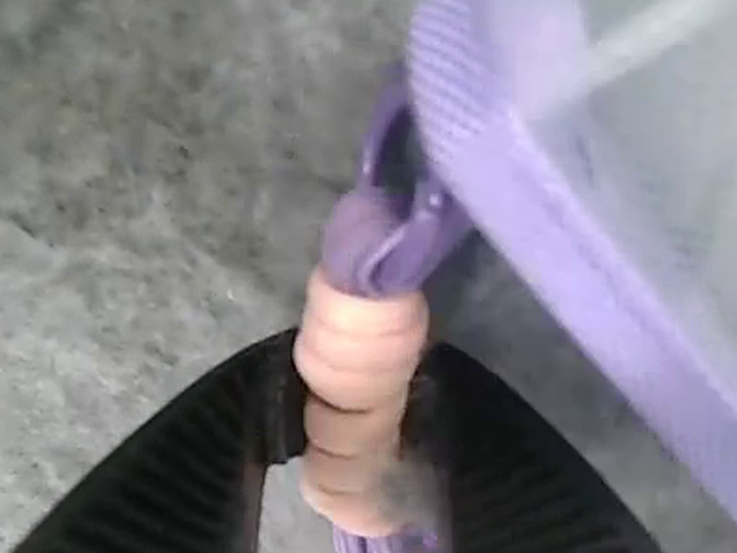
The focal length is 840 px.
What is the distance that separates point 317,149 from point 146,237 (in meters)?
0.030

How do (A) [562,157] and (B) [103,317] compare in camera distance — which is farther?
(B) [103,317]

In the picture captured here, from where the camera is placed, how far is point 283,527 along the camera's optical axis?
0.152 meters

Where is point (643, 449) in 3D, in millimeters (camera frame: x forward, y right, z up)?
(130, 43, -27)

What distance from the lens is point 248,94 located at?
0.349 feet

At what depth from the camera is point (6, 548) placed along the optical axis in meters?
0.169

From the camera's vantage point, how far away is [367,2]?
0.098m

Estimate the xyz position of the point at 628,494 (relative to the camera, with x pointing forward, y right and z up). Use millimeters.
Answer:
(135, 42, -35)

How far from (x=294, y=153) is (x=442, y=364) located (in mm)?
36

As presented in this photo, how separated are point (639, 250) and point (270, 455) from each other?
0.179ft

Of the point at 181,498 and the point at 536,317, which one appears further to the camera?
the point at 536,317

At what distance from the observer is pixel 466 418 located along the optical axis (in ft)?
0.358

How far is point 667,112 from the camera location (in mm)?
100

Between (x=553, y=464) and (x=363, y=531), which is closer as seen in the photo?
(x=553, y=464)

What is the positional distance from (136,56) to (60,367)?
0.057 m

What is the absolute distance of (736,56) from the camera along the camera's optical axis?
9.5 cm

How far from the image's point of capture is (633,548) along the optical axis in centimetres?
8.8

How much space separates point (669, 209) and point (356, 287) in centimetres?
4.2

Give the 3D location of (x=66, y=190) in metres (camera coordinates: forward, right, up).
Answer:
(0.119, -0.042, 0.012)

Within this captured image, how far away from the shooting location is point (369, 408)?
11.0 cm
